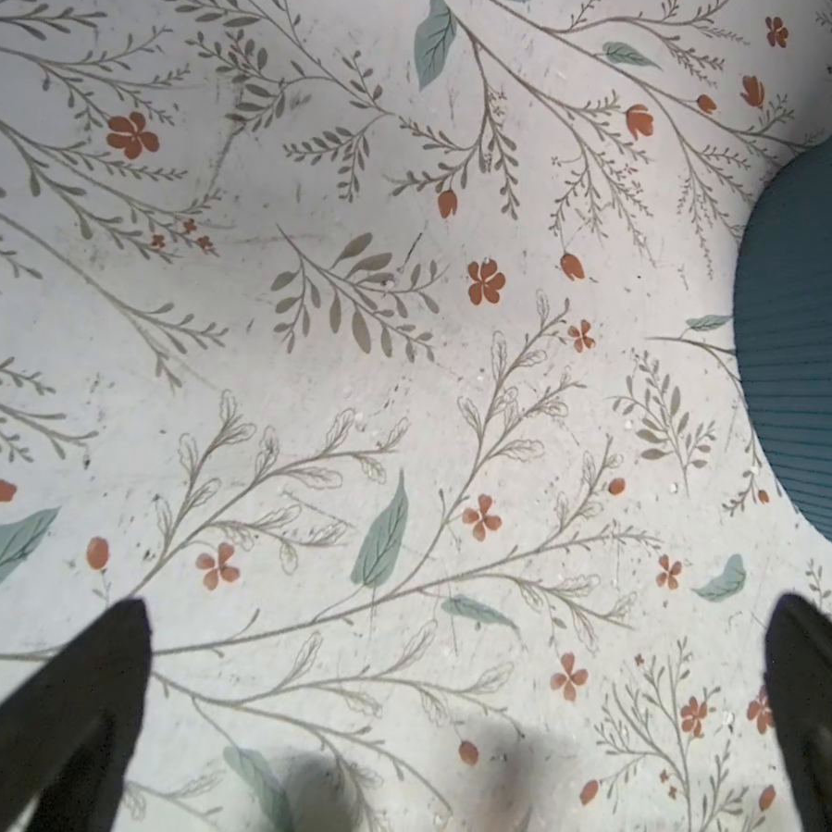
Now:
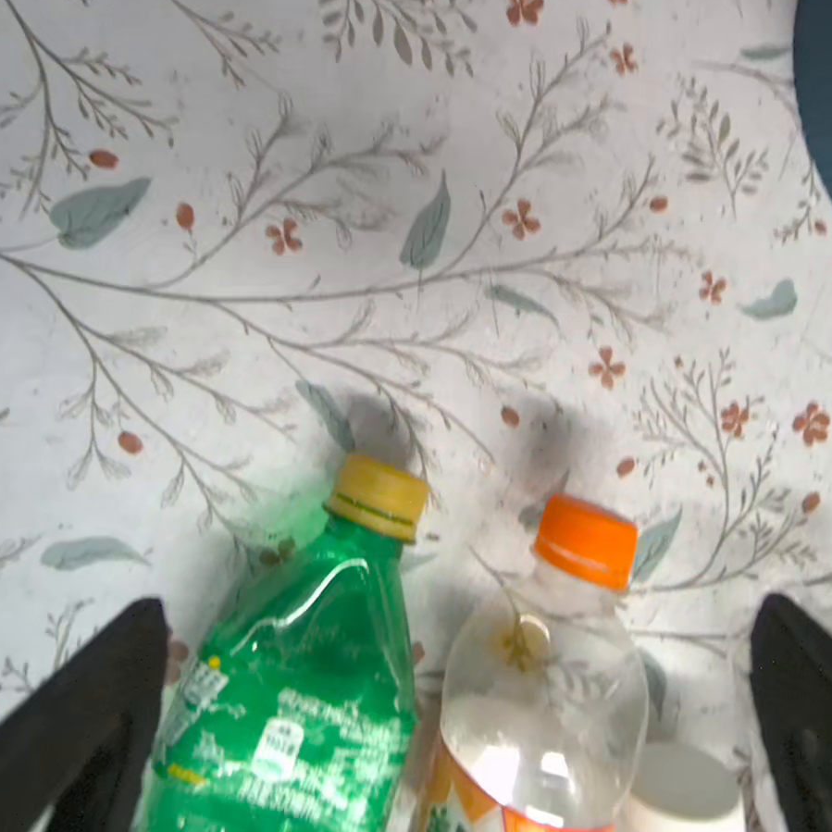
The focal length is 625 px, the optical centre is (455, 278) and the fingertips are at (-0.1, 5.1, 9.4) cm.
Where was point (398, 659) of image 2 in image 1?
out of view
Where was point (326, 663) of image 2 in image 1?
out of view
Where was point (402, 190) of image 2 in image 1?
[356, 496]
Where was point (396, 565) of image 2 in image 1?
out of view
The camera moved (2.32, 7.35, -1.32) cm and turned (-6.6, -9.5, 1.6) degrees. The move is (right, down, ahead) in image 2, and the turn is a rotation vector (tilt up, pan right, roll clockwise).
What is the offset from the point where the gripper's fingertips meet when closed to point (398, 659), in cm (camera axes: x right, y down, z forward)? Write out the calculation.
Match in image 1: out of view, so can't triangulate
Depth ≈ 18.9 cm
Right of the camera ≈ -1.7 cm
Down from the camera ≈ 10.8 cm
Offset = (right, down, depth) - fingertips = (-1.7, 10.8, 18.9) - (-0.1, 5.1, 9.4) = (-1.6, 5.7, 9.5) cm
Between the fingers? no
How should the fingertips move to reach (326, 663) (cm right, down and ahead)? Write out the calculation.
Match in image 1: out of view, so can't triangulate
Depth ≈ 18.1 cm
Right of the camera ≈ -3.7 cm
Down from the camera ≈ 10.5 cm
Offset = (right, down, depth) - fingertips = (-3.7, 10.5, 18.1) - (-0.1, 5.1, 9.4) = (-3.6, 5.4, 8.7) cm
Between the fingers? no
